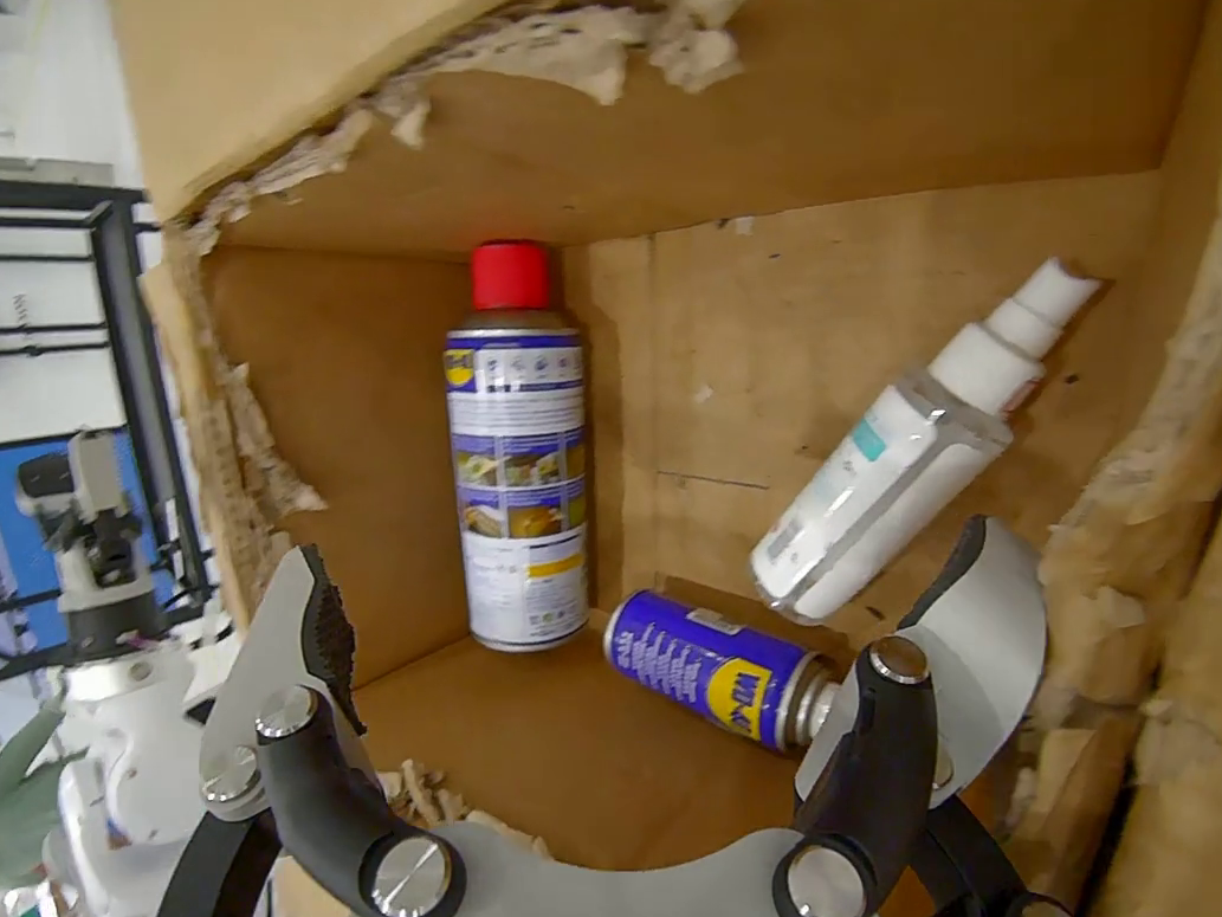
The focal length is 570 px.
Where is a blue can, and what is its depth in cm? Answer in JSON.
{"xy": [752, 684], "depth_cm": 22.6}
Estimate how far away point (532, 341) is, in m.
0.254
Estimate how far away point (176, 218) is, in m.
0.201
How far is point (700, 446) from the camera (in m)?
0.269
